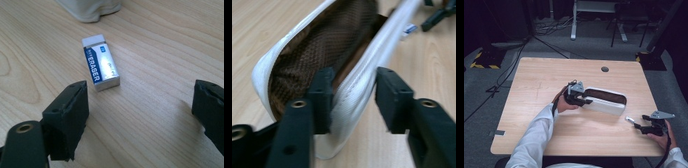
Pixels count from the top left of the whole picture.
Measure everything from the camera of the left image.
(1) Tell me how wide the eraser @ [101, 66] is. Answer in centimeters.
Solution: 1.7 cm.
